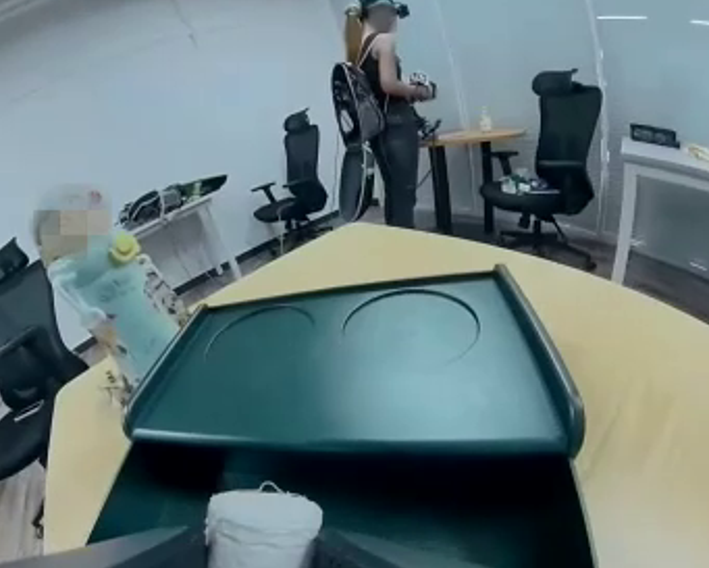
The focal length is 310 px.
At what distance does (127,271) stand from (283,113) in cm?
308.6

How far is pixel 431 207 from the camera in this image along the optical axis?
3159mm

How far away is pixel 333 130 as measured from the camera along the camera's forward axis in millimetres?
3210

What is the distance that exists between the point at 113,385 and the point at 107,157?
2.548 meters

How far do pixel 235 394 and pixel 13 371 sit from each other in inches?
56.38

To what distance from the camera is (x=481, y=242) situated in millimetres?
2314

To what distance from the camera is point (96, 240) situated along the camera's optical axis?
193mm

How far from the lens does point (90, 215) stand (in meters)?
0.198

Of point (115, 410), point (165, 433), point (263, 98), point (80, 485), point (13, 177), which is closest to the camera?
point (165, 433)

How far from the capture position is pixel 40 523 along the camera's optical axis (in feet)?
1.816

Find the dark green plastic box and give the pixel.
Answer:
(477,510)

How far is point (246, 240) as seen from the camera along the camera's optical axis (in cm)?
283.6

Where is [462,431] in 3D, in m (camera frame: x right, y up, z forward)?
(0.047, -0.056, 0.120)

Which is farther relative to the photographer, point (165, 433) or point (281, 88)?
point (281, 88)

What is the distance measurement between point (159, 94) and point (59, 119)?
0.782 metres

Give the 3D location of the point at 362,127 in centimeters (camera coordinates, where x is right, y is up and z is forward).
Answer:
(6.7, 78.6, 162.8)

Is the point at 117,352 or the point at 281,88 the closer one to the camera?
the point at 117,352

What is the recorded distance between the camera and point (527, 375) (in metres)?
0.142
